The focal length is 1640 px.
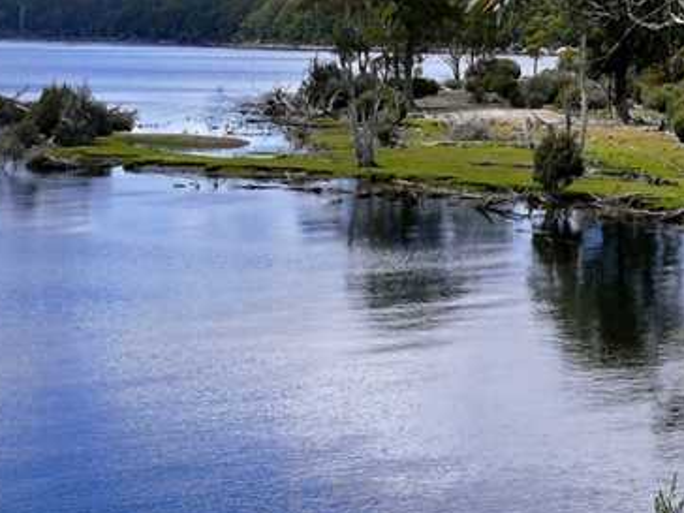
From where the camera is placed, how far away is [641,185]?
161 ft

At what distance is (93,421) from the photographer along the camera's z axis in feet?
75.5

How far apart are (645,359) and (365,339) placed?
16.7 feet

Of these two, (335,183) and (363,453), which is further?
(335,183)

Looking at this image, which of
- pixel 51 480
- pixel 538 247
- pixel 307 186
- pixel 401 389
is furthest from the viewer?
pixel 307 186

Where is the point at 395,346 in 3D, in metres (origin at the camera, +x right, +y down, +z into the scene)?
(0.92, 1.55, 28.20)

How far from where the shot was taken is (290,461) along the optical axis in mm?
20574

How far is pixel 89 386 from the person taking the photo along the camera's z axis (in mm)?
25427

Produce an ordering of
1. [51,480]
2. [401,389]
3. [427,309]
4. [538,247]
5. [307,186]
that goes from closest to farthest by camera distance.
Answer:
1. [51,480]
2. [401,389]
3. [427,309]
4. [538,247]
5. [307,186]

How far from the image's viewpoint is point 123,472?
66.3ft

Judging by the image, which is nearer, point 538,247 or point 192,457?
point 192,457

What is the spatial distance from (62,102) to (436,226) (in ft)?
104

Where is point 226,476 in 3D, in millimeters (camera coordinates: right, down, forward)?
(-1382, 2642, 19882)

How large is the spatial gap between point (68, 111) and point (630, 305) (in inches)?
1775

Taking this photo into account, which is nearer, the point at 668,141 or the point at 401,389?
the point at 401,389

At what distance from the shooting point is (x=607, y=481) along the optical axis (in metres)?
19.2

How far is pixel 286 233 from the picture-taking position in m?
44.0

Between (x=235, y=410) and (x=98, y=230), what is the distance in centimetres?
2214

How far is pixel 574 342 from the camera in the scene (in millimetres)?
28372

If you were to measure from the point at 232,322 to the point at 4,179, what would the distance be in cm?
3238

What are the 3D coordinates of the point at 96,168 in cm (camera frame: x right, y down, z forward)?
(-945, -341, 6484)

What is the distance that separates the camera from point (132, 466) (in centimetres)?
2047

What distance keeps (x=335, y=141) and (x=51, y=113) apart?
1216 centimetres
